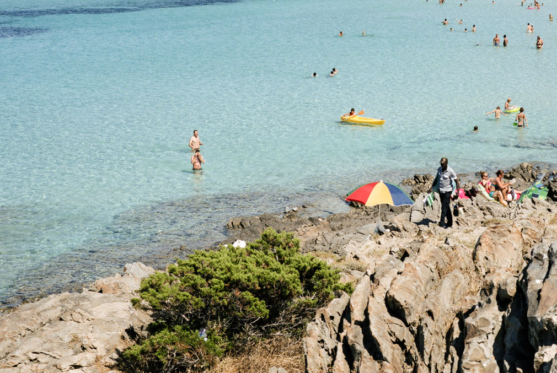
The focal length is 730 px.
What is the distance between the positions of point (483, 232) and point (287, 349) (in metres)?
3.57

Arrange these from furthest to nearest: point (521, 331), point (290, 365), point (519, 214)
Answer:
point (519, 214), point (290, 365), point (521, 331)

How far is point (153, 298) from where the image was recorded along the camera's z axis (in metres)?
11.9

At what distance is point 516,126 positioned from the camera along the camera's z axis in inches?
1193

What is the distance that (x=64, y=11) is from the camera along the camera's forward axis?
76406 mm

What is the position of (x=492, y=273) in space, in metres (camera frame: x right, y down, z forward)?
(2.83, 1.16, 9.37)

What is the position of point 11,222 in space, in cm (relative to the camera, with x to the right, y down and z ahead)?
(-753, 104, 2253)

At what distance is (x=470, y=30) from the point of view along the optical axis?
187 ft

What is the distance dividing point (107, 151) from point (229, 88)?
11.5 m

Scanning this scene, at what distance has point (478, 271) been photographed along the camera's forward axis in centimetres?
972

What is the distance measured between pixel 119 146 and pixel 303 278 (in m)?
18.8

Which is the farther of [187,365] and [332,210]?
[332,210]

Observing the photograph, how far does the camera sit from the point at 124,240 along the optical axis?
20.9 metres

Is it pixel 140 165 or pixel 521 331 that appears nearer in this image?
pixel 521 331

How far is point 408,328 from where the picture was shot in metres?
8.88

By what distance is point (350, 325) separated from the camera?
928 cm

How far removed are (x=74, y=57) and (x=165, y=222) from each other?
31.4 m

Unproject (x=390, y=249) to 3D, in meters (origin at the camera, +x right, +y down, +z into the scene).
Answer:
(2.64, 1.48, 16.91)

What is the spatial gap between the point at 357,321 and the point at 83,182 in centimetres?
1840

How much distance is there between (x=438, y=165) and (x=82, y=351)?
1684 centimetres

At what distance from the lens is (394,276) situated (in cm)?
960

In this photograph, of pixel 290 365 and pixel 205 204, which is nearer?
pixel 290 365

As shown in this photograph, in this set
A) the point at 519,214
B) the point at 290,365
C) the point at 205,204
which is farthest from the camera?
the point at 205,204
